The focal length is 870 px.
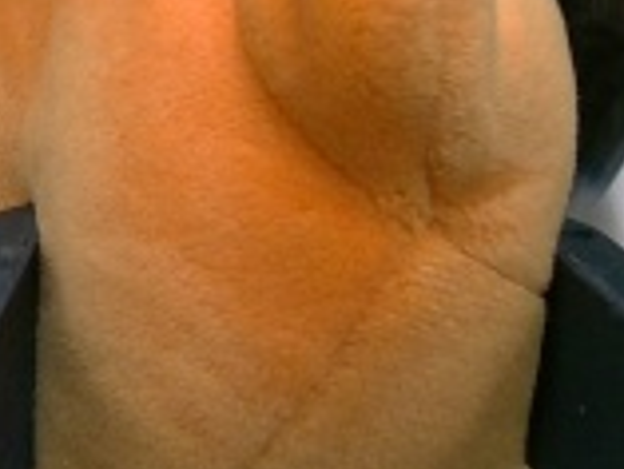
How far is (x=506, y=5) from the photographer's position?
75 millimetres

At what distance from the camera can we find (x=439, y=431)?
0.082 m

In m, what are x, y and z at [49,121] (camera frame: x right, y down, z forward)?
(-0.026, -0.011, 0.082)

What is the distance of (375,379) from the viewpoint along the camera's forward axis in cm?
7.8

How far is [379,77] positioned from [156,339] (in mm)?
30

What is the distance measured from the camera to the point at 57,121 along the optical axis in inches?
3.18

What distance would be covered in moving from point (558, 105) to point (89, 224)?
0.144ft

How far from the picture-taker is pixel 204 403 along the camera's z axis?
0.077m

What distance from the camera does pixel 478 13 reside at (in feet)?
0.234

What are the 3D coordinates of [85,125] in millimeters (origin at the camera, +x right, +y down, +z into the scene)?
(-21, -10, 79)

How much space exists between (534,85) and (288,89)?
21 mm

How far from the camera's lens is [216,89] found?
0.075m

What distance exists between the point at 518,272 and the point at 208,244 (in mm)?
29

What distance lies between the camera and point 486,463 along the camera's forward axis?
3.44 inches

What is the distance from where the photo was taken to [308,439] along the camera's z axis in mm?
78

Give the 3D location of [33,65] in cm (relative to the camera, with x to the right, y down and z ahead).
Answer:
(-2.9, -1.7, 8.5)
